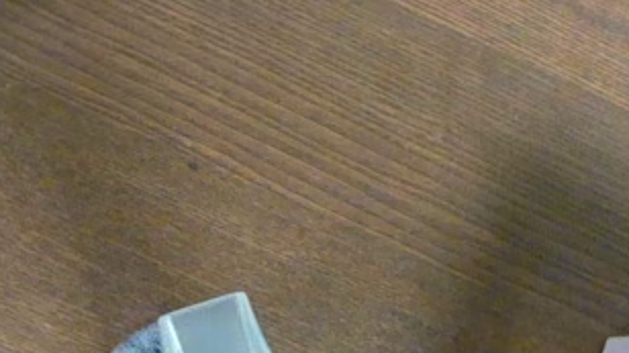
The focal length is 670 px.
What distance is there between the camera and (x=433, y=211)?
284mm

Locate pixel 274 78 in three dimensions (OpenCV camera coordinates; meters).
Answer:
(-0.017, -0.041, 0.284)

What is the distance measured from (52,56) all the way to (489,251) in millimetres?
198

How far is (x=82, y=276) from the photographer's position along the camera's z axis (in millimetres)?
243

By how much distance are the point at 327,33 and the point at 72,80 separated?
0.361 feet

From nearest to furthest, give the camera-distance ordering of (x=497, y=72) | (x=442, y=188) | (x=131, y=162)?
(x=131, y=162), (x=442, y=188), (x=497, y=72)

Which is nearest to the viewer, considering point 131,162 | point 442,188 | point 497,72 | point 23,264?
point 23,264

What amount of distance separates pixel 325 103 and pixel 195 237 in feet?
0.264

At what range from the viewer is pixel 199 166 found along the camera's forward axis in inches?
10.46

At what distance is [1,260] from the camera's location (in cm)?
23.8

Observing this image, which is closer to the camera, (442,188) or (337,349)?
(337,349)

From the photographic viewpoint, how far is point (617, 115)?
1.047ft

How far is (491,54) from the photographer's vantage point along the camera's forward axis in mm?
312

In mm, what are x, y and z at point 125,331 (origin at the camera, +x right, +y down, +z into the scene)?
(-71, 58, 242)

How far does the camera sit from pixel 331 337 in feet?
0.851

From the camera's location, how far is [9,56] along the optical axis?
26.0 centimetres

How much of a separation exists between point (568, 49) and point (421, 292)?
139 mm

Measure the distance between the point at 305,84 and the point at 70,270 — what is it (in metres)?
0.123

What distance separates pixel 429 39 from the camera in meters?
0.307

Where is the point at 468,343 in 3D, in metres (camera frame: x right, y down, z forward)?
(0.062, 0.069, 0.272)

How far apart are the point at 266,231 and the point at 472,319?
0.093m
